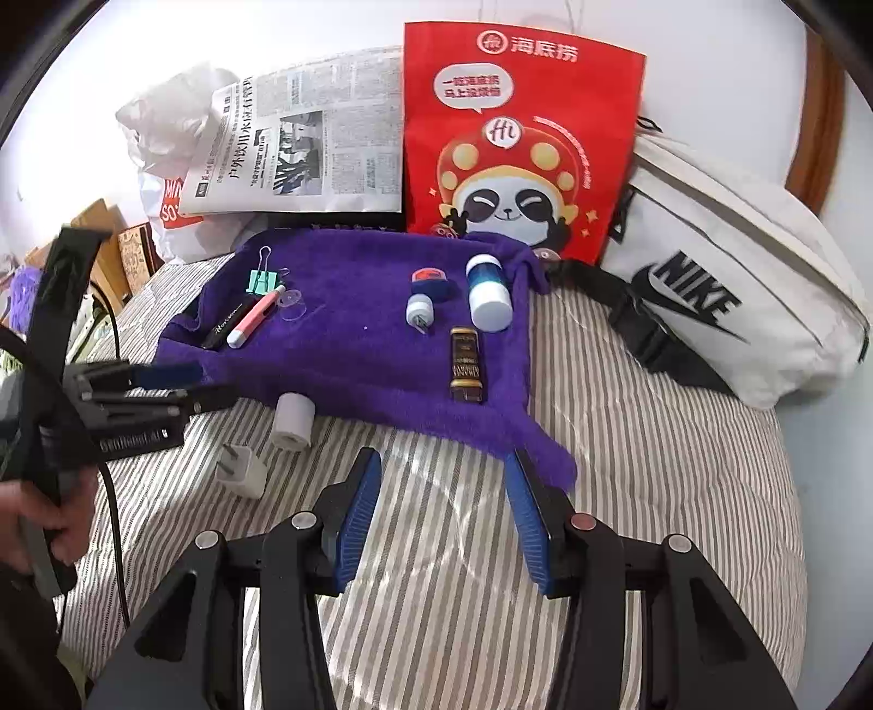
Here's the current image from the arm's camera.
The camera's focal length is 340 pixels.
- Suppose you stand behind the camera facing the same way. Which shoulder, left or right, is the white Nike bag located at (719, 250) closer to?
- right
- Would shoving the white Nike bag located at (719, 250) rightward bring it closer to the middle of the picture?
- no
